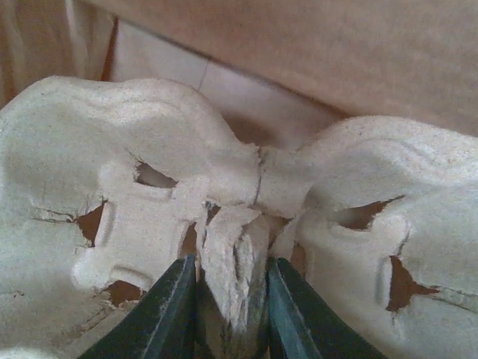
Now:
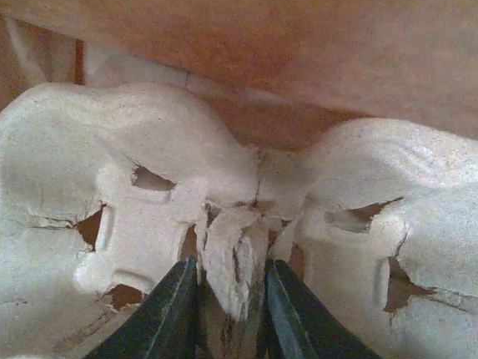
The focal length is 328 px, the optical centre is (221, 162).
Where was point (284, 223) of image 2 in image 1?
moved
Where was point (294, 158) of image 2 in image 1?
moved
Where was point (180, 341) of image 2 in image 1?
on the gripper
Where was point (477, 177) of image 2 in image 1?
moved
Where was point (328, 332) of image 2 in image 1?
on the gripper
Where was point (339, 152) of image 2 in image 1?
moved
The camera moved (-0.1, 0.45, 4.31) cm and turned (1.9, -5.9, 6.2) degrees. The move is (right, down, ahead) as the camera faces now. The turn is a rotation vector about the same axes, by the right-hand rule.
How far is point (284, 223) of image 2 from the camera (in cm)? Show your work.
Match in image 1: it moved, so can't triangulate
Depth by eye ≈ 9.6 cm
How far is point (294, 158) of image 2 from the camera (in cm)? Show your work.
Match in image 1: it moved, so can't triangulate
Depth by eye ≈ 9.0 cm
